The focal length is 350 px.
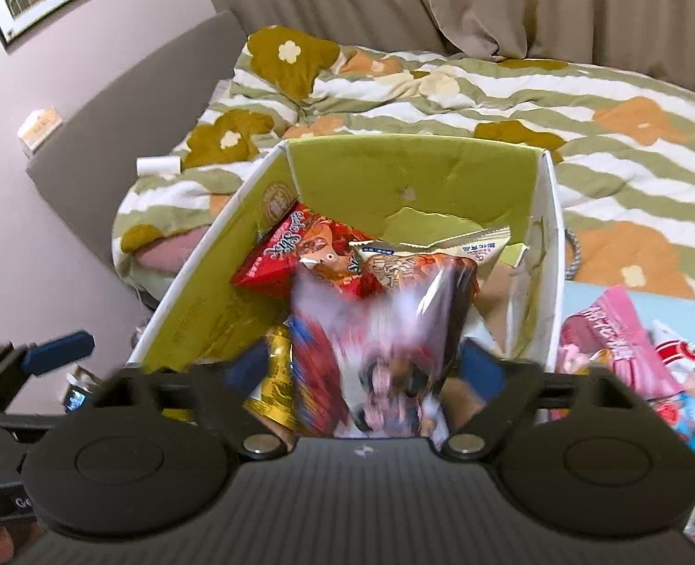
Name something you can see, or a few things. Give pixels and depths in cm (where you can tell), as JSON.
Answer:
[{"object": "red snack bag", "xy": [306, 258]}, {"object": "green-lined cardboard box", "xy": [404, 169], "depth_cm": 29.7}]

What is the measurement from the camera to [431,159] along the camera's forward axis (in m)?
0.279

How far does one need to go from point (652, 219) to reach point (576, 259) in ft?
0.741

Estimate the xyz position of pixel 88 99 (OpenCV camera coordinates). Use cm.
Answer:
(-88.6, -59.3, 80.3)

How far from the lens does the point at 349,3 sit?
103.7 centimetres

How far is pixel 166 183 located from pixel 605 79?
4.154 feet

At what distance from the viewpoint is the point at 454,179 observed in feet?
0.929

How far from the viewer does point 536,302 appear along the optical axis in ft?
0.666

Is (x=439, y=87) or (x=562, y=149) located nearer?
(x=562, y=149)

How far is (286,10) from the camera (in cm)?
111.1

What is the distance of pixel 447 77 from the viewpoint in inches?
33.19

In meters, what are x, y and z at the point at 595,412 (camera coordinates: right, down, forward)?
(0.052, 0.029, 0.056)

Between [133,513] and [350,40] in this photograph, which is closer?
[133,513]

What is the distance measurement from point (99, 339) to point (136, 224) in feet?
1.984

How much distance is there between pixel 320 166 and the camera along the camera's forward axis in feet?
1.061

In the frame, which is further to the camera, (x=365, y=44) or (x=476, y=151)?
(x=365, y=44)

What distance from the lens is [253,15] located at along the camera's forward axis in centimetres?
115.2

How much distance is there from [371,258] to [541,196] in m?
0.139
